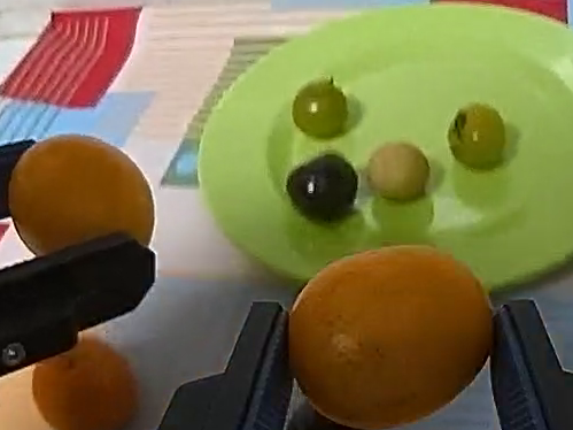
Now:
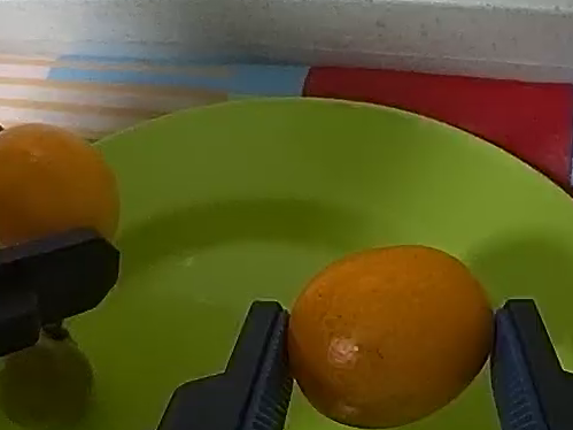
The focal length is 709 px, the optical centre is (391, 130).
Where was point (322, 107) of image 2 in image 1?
[434, 12]
